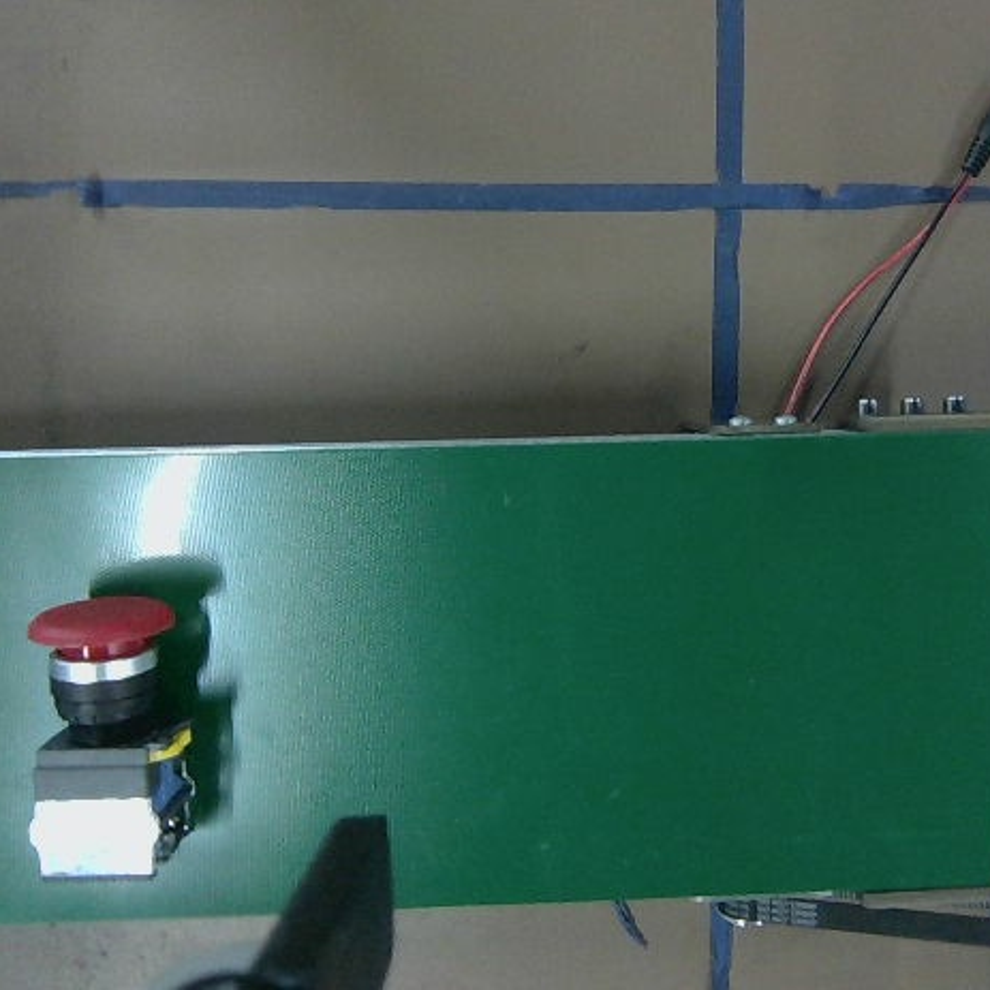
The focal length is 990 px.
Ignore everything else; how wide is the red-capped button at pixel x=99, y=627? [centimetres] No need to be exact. 2
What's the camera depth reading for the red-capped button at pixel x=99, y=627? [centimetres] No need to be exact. 29
